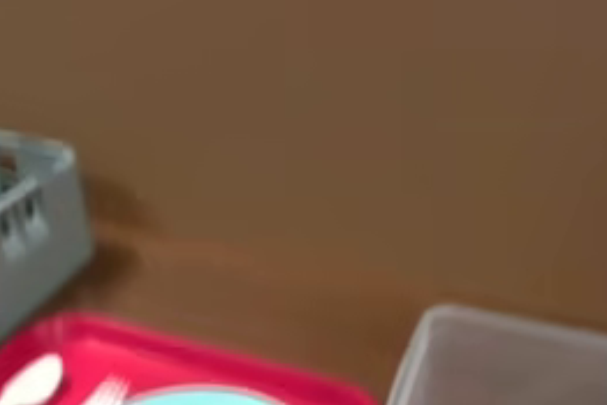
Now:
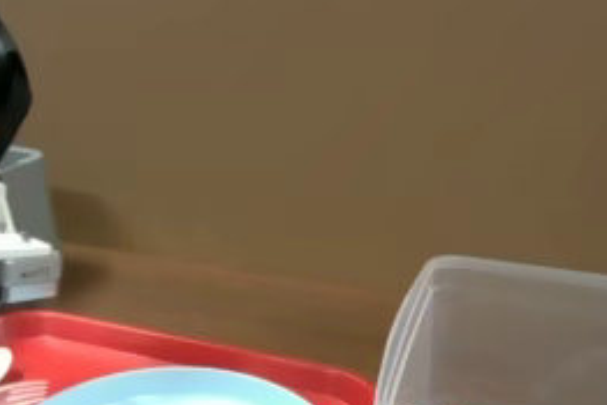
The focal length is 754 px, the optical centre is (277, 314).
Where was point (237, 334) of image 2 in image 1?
[256, 339]
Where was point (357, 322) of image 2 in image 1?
[363, 326]
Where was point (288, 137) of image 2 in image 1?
[303, 149]
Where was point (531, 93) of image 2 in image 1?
[530, 125]
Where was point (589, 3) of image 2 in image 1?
[588, 48]
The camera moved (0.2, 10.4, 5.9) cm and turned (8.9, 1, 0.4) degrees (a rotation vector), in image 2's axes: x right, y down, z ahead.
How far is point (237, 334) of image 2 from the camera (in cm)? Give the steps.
In image 1: (256, 339)
Lens distortion: small
Without the rotation = (256, 339) rotated by (-8.9, -1, -0.4) degrees = (243, 458)
Parallax in y = 458 − 334 = 124 px
Pixels from centre = 458 − 314 = 144 px
Depth = (focal length × move down − pixels from centre × move ahead) / parallax = (754 × 10.4 − 144 × 5.9) / 124 = (7841.6 − 849.6) / 124 = 6992 / 124 = 56.4 cm
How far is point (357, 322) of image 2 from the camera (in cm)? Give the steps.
In image 1: (363, 326)
Lens distortion: small
Without the rotation = (363, 326) rotated by (-8.9, -1, -0.4) degrees = (351, 444)
Parallax in y = 444 − 322 = 122 px
Pixels from centre = 444 − 314 = 130 px
Depth = (focal length × move down − pixels from centre × move ahead) / parallax = (754 × 10.4 − 130 × 5.9) / 122 = (7841.6 − 767) / 122 = 7074.6 / 122 = 58.0 cm
